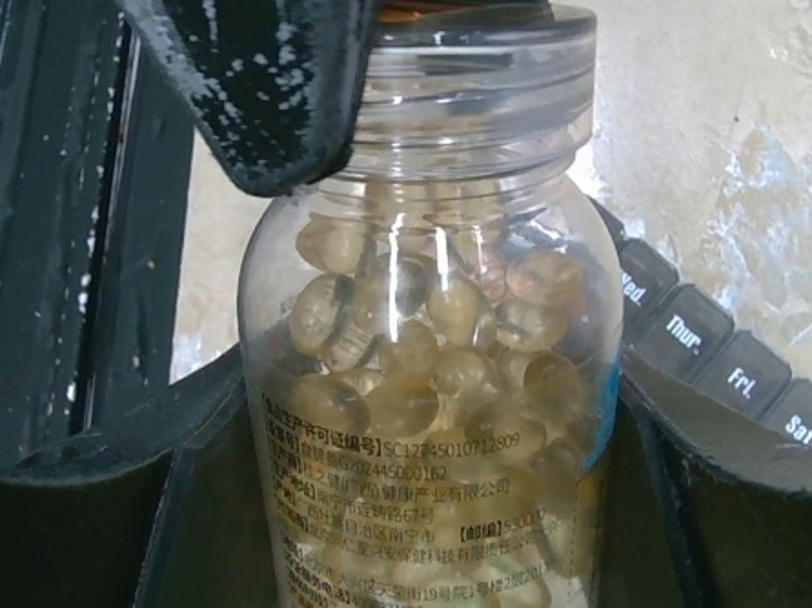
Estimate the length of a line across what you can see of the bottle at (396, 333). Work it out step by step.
True size ≈ 5.2 cm
Opposite edges: (241, 333), (619, 333)
Size in pixels = 619 − 241 = 378 px
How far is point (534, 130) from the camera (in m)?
0.086
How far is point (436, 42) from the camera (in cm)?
7.7
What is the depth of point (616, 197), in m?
0.325
